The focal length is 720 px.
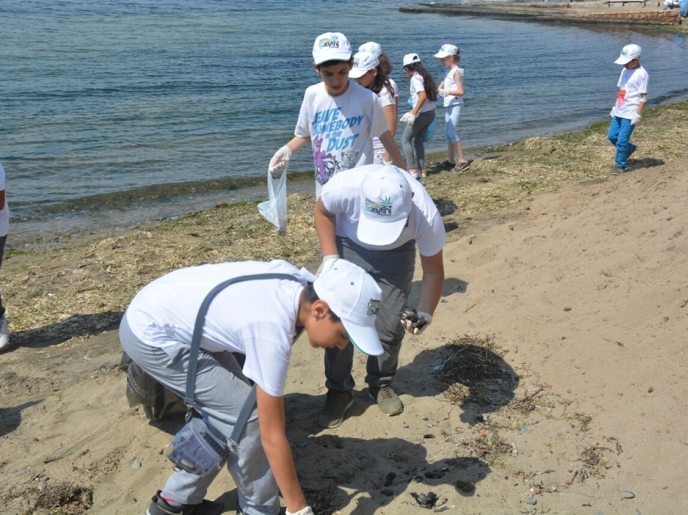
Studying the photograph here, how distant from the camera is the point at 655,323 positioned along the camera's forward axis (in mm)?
4787

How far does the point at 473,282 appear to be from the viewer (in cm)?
630

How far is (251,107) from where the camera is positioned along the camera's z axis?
1670 centimetres

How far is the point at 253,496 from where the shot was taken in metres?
3.27

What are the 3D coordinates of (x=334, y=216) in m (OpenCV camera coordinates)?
(-0.05, -0.23, 4.12)

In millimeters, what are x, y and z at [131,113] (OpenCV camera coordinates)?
(-4573, -3120, 15541)

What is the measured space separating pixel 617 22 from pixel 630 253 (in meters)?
36.9

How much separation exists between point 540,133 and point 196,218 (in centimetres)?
930

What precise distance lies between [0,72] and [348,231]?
54.6 feet

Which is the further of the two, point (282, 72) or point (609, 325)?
point (282, 72)

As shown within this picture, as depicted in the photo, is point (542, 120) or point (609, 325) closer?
point (609, 325)

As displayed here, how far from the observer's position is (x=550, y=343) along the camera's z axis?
16.3ft

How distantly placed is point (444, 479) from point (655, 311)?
2.08 meters

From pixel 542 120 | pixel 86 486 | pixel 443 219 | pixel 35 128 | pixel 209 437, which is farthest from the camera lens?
pixel 542 120

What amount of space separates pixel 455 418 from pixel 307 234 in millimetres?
4345

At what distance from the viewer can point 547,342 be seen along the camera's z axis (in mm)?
4981

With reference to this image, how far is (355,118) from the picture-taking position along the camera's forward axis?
5012 millimetres

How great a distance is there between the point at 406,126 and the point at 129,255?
15.4 feet

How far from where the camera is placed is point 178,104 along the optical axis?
16.4 meters

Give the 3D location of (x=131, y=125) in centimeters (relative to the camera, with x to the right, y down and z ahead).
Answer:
(-432, -269, 1469)

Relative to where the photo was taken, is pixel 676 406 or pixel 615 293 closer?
pixel 676 406

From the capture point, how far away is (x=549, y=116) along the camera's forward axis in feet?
58.3

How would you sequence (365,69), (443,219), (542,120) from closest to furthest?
1. (365,69)
2. (443,219)
3. (542,120)
